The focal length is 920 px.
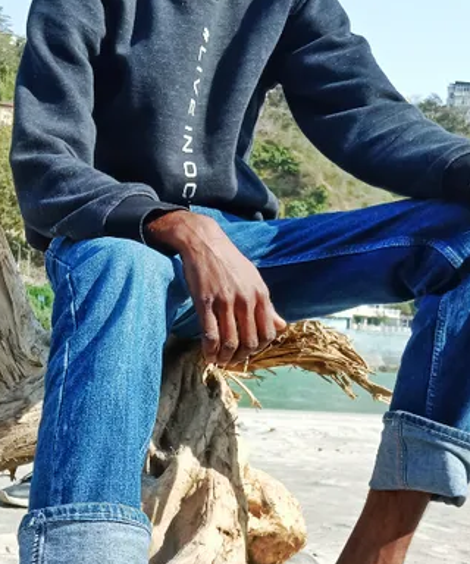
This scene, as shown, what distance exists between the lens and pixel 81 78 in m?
1.81

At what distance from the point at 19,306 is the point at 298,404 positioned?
1605 cm

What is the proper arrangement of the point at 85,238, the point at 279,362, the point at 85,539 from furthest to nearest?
the point at 279,362, the point at 85,238, the point at 85,539

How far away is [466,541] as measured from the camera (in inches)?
161

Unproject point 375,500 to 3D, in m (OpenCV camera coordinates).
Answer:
(0.30, 0.46, 1.96)

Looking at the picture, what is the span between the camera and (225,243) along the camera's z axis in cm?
149

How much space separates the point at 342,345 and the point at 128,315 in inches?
86.1

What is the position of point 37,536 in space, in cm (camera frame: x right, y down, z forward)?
(-29, 37, 130)

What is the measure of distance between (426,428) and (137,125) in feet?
2.91

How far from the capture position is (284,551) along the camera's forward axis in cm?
334

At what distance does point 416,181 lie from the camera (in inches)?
77.2

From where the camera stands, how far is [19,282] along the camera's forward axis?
3575mm

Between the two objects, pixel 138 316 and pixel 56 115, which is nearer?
pixel 138 316

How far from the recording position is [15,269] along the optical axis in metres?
3.67

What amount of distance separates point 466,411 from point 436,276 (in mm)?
287

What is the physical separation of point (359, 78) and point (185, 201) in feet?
1.73

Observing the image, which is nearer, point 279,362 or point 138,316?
point 138,316

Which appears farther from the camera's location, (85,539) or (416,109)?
(416,109)

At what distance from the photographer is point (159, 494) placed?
6.26 ft

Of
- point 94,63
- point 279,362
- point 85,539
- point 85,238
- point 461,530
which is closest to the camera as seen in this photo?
point 85,539

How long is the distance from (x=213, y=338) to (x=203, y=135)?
0.76 m

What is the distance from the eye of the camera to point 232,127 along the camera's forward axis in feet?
6.97

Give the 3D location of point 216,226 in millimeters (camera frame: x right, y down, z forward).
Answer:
(-31, -89, 1518)
